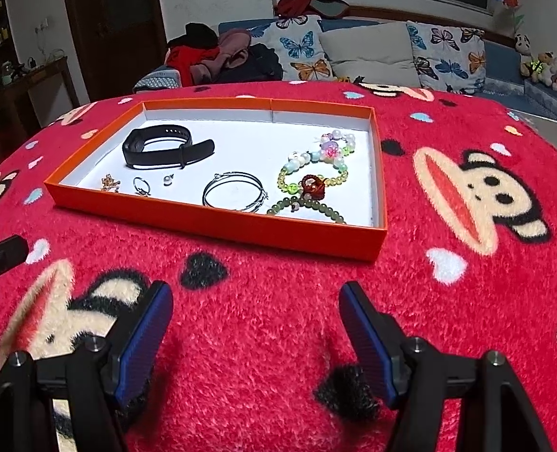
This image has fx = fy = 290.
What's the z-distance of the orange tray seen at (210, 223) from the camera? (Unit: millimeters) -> 189 mm
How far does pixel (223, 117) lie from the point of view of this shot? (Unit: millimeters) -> 336 mm
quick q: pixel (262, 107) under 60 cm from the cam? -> Yes
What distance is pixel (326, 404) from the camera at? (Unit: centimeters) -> 11.9 cm
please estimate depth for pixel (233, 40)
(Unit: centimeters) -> 137.4 cm
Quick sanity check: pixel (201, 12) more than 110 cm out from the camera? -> Yes
